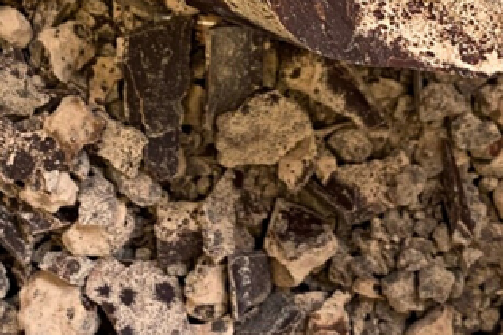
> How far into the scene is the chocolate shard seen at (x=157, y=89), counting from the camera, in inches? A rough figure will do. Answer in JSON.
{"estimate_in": 7}
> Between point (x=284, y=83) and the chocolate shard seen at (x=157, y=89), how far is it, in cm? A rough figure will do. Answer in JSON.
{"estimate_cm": 2}
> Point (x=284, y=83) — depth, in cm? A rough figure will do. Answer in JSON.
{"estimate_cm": 19}
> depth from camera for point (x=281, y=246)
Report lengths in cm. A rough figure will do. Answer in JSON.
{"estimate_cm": 19}
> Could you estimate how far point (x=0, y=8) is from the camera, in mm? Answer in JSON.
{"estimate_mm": 188}
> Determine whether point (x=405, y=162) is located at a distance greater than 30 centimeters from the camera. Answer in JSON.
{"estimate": false}
